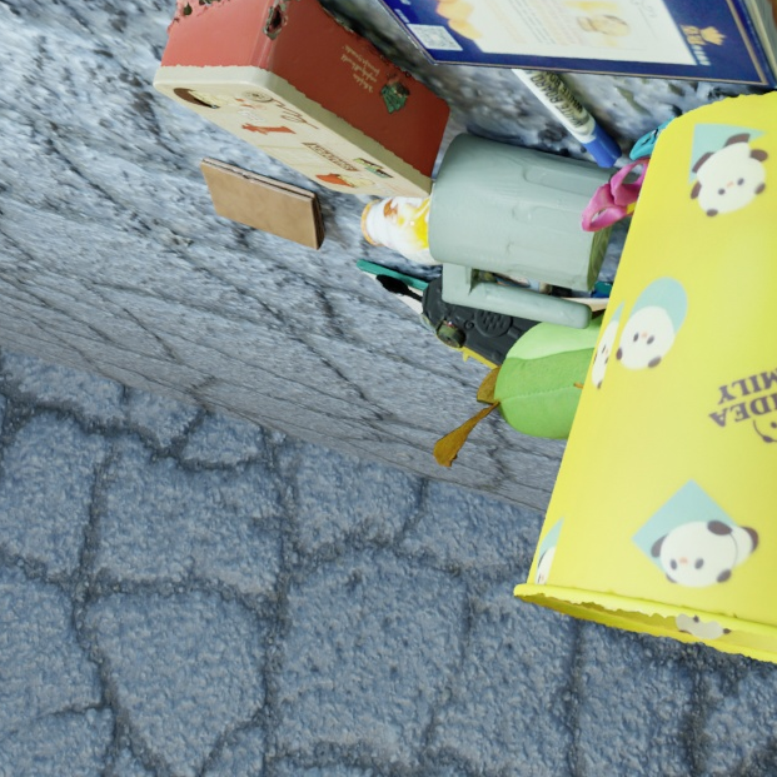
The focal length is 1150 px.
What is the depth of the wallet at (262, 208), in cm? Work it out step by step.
Opposite edges: (206, 184), (323, 224)
Real span ~ 10.7 cm
Span in pixels = sqrt((323 - 206)**2 + (224 - 184)**2) = 124 px
Distance from the camera = focal length * real span / span in pixels = 1150 * 10.7 / 124 = 99.2 cm
